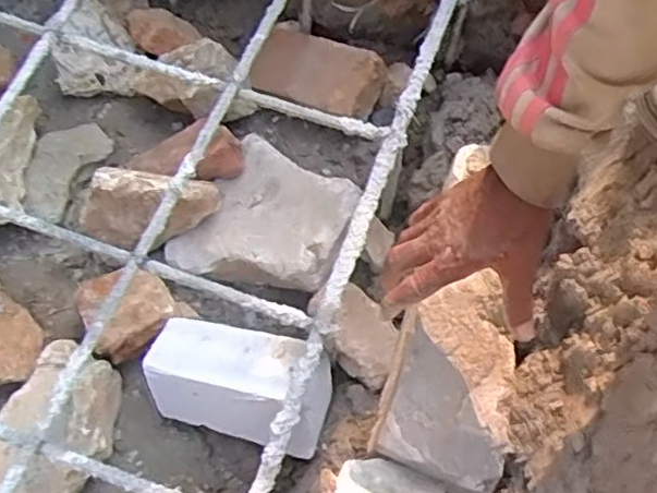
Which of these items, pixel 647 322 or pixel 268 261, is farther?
pixel 268 261

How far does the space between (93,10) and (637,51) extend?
806 millimetres

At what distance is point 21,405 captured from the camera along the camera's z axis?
0.778 meters

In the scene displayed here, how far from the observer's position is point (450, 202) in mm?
559

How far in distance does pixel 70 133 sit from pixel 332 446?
0.551 m

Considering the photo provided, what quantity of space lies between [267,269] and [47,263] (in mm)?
303

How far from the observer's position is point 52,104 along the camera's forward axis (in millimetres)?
1013

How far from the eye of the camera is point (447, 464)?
0.593 m

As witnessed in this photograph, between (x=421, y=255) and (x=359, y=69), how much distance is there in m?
0.446

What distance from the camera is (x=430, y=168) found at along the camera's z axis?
870 mm

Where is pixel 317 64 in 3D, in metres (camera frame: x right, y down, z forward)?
(-0.016, -0.261, 0.984)

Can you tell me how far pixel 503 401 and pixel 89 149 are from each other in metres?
0.651

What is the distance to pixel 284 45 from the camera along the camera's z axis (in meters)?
1.002

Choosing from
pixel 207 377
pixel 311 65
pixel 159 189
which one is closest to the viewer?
pixel 207 377

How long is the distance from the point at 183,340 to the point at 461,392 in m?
0.334

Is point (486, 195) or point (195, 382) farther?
point (195, 382)

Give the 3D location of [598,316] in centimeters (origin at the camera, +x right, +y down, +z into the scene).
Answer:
(24.3, 6.3, 61.6)

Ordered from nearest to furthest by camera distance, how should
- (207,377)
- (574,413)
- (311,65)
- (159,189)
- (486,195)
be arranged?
(486,195), (574,413), (207,377), (159,189), (311,65)

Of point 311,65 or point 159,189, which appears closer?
point 159,189

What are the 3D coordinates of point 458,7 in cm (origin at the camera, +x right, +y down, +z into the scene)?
(16.9, -31.1, 89.1)

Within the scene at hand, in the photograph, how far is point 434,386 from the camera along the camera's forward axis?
2.023 ft

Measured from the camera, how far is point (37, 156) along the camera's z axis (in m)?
0.914

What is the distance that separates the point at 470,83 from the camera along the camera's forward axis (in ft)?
2.968
